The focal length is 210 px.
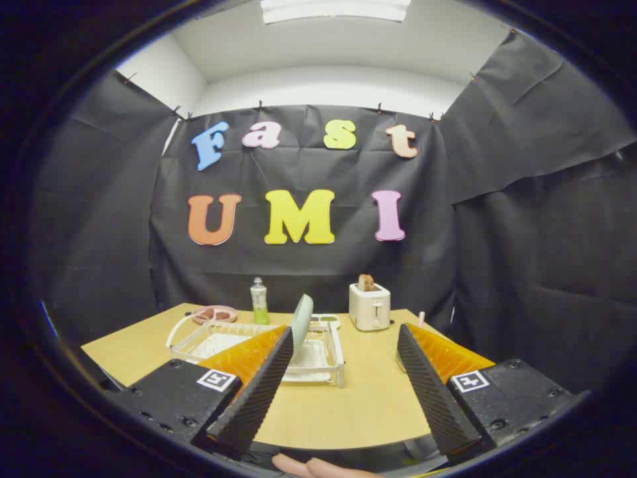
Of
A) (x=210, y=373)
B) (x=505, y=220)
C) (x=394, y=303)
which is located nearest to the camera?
(x=210, y=373)

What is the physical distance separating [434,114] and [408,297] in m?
1.495

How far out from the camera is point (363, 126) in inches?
45.35

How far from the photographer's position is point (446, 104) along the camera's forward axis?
3.751ft

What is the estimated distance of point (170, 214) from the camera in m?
1.029

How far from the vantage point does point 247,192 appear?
1.084m

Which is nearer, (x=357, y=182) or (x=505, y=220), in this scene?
(x=505, y=220)

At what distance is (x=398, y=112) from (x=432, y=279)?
128.9 cm

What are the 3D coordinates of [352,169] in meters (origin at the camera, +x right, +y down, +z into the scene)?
(0.177, -0.446, 1.129)

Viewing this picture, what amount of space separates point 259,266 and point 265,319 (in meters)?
0.351

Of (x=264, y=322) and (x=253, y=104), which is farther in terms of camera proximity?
(x=253, y=104)

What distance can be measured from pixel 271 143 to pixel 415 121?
38.34 inches

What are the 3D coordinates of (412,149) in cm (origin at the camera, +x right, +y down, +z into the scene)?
(56.0, -64.8, 112.8)

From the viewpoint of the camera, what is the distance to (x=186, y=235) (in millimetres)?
1038

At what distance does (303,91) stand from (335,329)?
63.50 inches

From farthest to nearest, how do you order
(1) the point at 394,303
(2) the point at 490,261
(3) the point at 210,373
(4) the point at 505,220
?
(1) the point at 394,303, (2) the point at 490,261, (4) the point at 505,220, (3) the point at 210,373

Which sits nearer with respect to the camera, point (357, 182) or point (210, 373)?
point (210, 373)

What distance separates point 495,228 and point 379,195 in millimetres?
636

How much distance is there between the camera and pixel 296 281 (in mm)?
1053

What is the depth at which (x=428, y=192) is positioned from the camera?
3.597 ft

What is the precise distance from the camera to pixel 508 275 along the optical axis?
1.923ft

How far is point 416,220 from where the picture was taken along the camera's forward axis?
3.590ft

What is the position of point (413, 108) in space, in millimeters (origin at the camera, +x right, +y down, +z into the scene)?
(633, -1105, 1155)
